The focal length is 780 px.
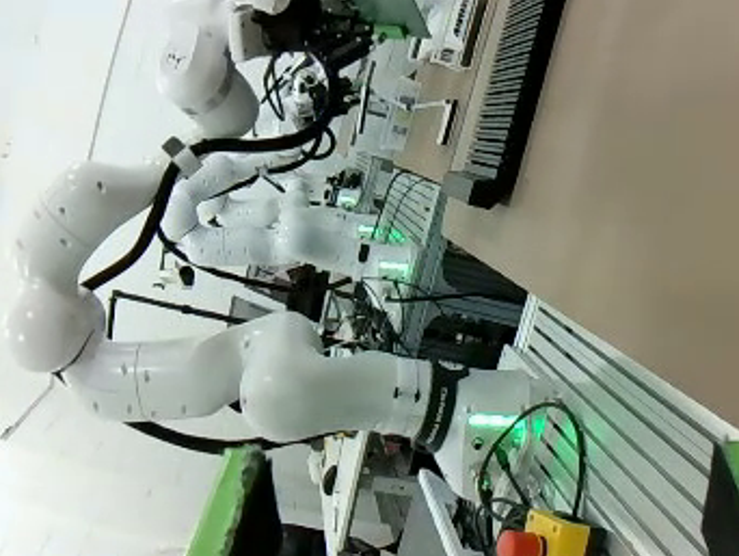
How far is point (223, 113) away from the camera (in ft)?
3.456

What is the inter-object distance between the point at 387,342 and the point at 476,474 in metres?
1.219

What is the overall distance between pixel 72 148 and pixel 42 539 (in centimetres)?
255.7

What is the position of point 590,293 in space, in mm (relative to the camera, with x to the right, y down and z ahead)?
(181, 13, 621)

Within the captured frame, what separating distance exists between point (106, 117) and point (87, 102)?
0.169 meters

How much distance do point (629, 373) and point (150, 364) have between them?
62.9cm

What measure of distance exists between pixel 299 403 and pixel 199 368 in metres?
0.153

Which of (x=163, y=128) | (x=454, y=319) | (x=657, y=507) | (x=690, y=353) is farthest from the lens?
(x=163, y=128)

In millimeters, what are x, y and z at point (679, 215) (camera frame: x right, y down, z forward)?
(211, -42, 501)

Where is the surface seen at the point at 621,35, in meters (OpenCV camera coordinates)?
(0.229, -0.223, 0.666)

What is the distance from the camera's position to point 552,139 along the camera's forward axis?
0.803 m

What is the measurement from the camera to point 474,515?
108.6 centimetres

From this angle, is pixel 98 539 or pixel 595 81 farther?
pixel 98 539

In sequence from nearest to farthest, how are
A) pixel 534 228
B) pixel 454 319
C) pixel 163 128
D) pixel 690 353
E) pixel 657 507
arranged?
pixel 690 353 < pixel 657 507 < pixel 534 228 < pixel 454 319 < pixel 163 128

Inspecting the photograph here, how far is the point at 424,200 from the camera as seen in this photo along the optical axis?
2226mm

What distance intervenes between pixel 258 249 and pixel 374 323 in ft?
1.497

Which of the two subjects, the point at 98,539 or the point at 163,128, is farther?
the point at 163,128

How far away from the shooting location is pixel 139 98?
4.911 m

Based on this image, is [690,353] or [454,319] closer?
[690,353]

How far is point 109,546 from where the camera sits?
12.431 feet

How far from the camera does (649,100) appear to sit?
0.583m

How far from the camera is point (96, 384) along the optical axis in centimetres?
102.8

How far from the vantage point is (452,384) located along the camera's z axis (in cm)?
104.7
